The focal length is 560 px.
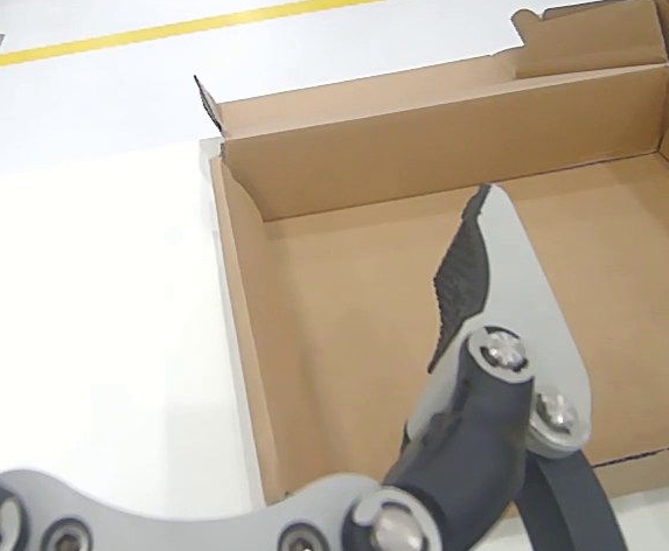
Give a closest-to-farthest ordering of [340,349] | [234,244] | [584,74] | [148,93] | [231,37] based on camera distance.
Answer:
[234,244], [340,349], [584,74], [148,93], [231,37]

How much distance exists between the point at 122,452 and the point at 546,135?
34.2cm

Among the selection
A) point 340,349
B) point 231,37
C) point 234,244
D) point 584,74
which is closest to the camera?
point 234,244

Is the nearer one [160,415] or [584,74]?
[160,415]

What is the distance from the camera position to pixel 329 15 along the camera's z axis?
190.0cm

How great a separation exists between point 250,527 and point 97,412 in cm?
28.8

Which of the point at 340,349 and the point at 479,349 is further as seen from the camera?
the point at 340,349

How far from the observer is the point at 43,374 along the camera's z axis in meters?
0.331

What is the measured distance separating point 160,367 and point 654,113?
1.226 feet

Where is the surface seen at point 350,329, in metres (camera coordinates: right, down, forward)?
(0.008, 0.031, 0.354)

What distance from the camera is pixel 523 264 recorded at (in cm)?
10.8

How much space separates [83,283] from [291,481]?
0.703 feet

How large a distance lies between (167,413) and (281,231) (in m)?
0.143

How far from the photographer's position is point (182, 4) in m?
1.987

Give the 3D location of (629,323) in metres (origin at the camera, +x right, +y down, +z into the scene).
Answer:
(0.159, 0.024, 0.361)

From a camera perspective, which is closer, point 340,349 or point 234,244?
point 234,244

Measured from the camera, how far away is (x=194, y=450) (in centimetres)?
31.6

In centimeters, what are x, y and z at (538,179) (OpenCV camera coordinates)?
(14.1, -6.9, 43.1)

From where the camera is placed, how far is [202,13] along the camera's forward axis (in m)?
1.939

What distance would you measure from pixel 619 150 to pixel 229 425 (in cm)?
32.9

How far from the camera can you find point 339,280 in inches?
14.72

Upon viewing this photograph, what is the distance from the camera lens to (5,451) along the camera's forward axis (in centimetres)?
30.0

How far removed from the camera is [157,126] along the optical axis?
1.547m
